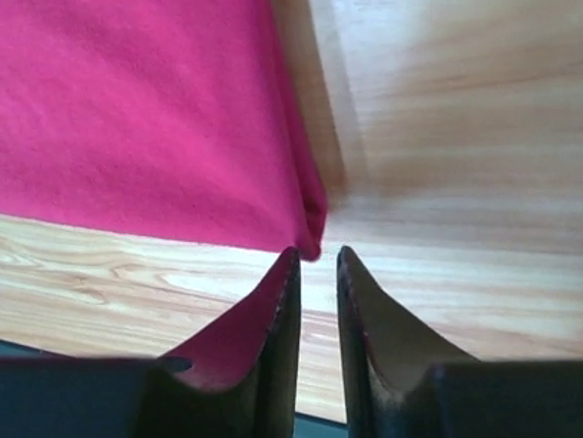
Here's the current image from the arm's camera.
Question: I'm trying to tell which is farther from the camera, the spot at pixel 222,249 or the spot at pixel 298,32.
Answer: the spot at pixel 222,249

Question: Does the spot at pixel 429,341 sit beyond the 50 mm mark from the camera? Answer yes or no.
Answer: yes

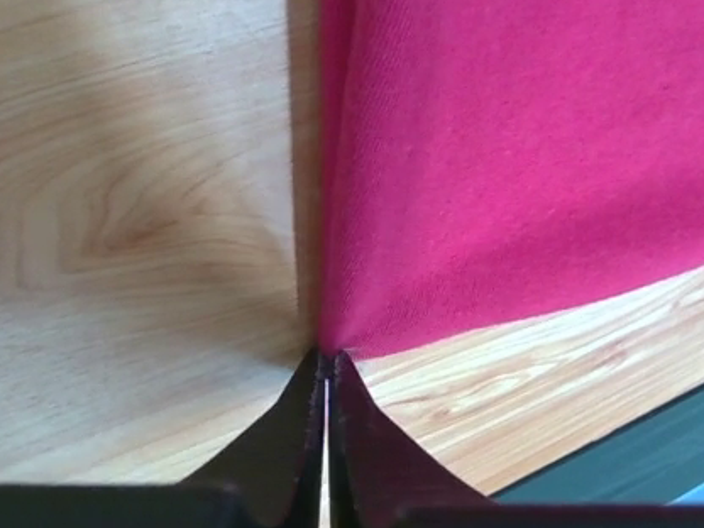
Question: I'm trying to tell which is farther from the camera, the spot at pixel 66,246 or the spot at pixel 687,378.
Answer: the spot at pixel 687,378

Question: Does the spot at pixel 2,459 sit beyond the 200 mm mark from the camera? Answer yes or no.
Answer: no

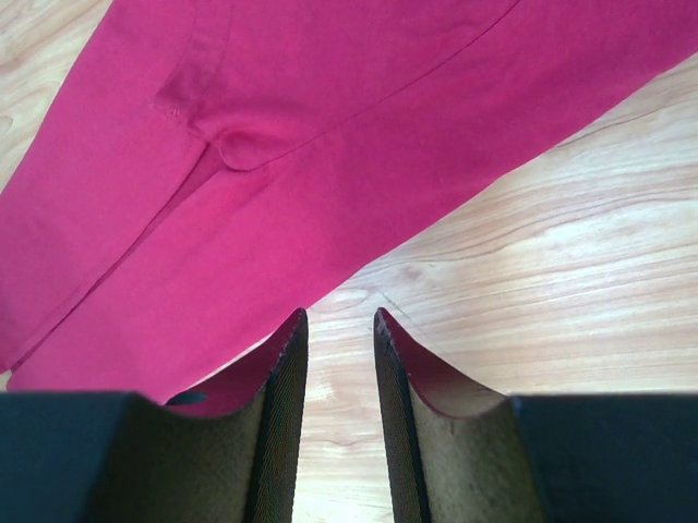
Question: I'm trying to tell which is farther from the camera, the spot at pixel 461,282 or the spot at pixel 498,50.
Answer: the spot at pixel 461,282

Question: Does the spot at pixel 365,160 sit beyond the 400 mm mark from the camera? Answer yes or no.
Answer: no

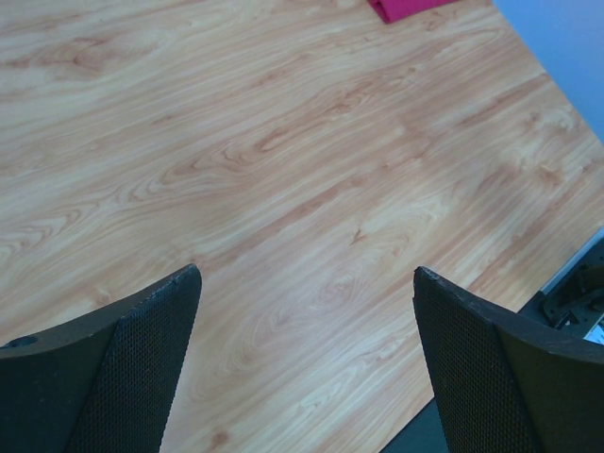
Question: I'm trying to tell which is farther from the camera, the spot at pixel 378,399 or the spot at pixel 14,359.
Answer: the spot at pixel 378,399

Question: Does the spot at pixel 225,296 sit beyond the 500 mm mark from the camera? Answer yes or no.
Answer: no

